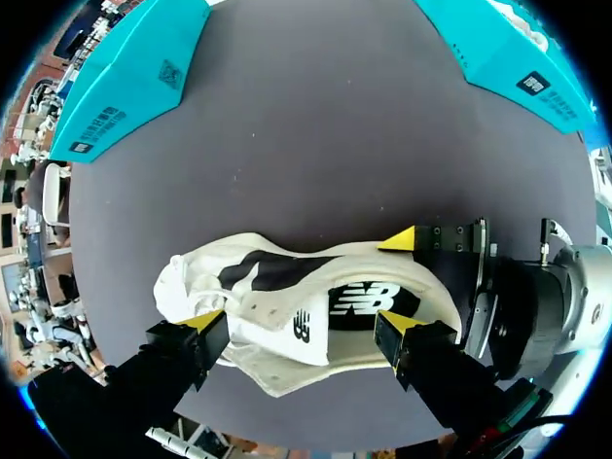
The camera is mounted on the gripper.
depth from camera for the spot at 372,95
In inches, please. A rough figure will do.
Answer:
Depth: 7 inches.
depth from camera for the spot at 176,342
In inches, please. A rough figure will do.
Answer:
Depth: 2 inches.
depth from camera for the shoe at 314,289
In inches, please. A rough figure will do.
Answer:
Depth: 4 inches.
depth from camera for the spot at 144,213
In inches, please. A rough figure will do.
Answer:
Depth: 9 inches.
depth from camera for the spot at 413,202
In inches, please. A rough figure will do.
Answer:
Depth: 7 inches.
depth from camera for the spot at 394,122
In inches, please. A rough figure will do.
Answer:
Depth: 7 inches.
